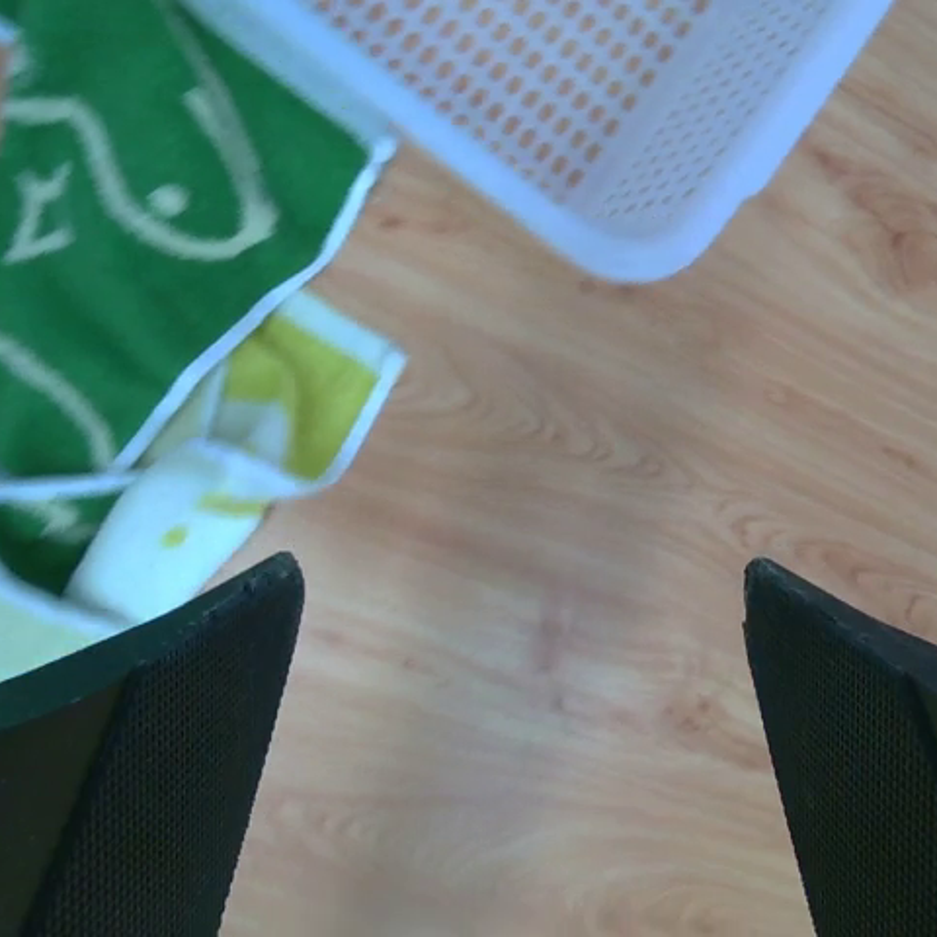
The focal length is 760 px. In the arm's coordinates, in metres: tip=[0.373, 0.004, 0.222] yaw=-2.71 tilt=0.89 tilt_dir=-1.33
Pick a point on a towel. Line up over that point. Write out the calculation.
Towel: at (112, 321)
Where the gripper would land: (421, 521)
Offset right in the image ≈ -0.124 m
Offset up in the image ≈ 0.081 m
Image right, in the arm's axes = (cos(yaw), sin(yaw)) = (cos(-2.71), sin(-2.71)) = (-0.908, -0.418)
Image up, in the arm's axes = (-sin(yaw), cos(yaw)) = (0.418, -0.908)
Move = offset right * image right + offset up * image up = -0.124 * (-0.908, -0.418) + 0.081 * (0.418, -0.908) = (0.146, -0.022) m
Goal = tip + move = (0.373, 0.004) + (0.146, -0.022) = (0.519, -0.018) m
Distance to move = sqrt(0.146^2 + (-0.022)^2) = 0.148 m
Lined up before the move (within 0.02 m)? 0.148 >= 0.02, so no
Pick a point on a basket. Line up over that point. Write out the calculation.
Basket: at (619, 125)
Where the gripper would land: (421, 521)
Offset right in the image ≈ 0.092 m
Offset up in the image ≈ 0.191 m
Image right, in the arm's axes = (cos(yaw), sin(yaw)) = (cos(-2.71), sin(-2.71)) = (-0.908, -0.418)
Image up, in the arm's axes = (-sin(yaw), cos(yaw)) = (0.418, -0.908)
Move = offset right * image right + offset up * image up = 0.092 * (-0.908, -0.418) + 0.191 * (0.418, -0.908) = (-0.004, -0.212) m
Goal = tip + move = (0.373, 0.004) + (-0.004, -0.212) = (0.369, -0.208) m
Distance to move = sqrt((-0.004)^2 + (-0.212)^2) = 0.212 m
Lined up before the move (within 0.02 m)? 0.212 >= 0.02, so no
